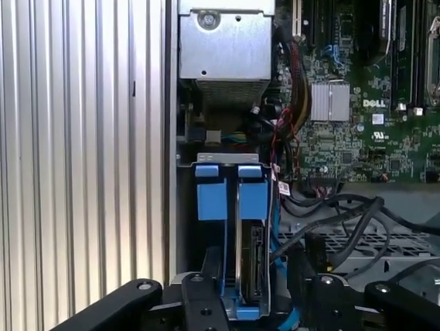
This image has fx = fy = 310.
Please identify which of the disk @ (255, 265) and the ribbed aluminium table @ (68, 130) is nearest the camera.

disk

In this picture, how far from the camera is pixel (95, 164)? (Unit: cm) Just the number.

38.0

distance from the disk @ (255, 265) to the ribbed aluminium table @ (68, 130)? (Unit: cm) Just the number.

28.3

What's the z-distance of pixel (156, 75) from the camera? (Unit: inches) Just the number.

14.8

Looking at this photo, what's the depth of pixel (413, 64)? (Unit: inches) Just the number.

12.9

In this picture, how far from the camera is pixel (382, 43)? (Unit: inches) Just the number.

11.1

